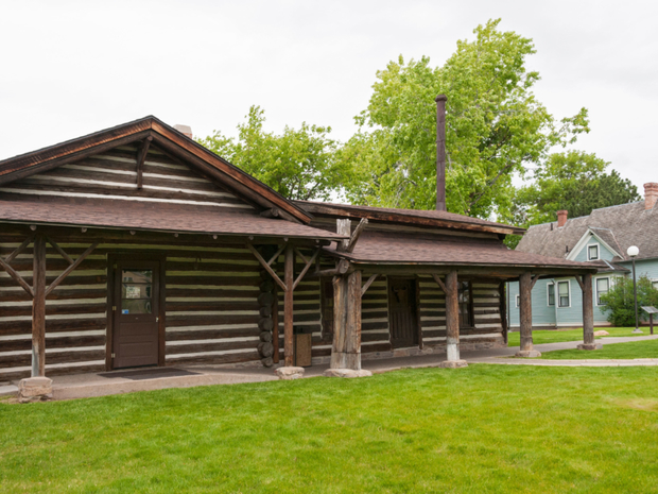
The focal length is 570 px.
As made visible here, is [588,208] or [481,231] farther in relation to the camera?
[588,208]

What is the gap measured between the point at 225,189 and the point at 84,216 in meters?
3.97

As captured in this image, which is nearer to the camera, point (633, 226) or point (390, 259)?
point (390, 259)

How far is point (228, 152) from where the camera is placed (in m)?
41.5

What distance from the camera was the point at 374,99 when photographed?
37056 millimetres

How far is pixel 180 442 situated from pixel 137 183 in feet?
22.9

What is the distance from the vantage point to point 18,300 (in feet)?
34.5

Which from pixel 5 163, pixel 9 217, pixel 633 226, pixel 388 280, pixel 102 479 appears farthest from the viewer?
pixel 633 226

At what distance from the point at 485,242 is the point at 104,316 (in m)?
11.9

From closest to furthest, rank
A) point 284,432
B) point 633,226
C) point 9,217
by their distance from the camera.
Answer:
point 284,432 → point 9,217 → point 633,226

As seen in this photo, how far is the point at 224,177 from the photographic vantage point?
12.8 metres

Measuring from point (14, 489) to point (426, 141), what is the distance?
27.9 meters

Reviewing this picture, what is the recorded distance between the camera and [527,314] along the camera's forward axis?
15.3 meters

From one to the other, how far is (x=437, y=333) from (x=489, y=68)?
70.1 feet

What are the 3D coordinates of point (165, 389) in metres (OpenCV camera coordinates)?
(-2.82, 2.44, 9.76)

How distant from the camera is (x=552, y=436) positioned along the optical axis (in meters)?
6.78

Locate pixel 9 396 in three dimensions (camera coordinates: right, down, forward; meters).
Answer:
(-5.22, 2.44, 9.17)

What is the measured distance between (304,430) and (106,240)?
19.9 ft

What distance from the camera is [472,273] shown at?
14.3 metres

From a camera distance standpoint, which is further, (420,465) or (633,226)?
(633,226)

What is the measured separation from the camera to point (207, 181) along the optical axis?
1301 cm

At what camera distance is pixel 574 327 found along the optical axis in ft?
113

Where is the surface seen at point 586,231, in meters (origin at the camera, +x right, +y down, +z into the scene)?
(15.71, -0.97, 35.80)
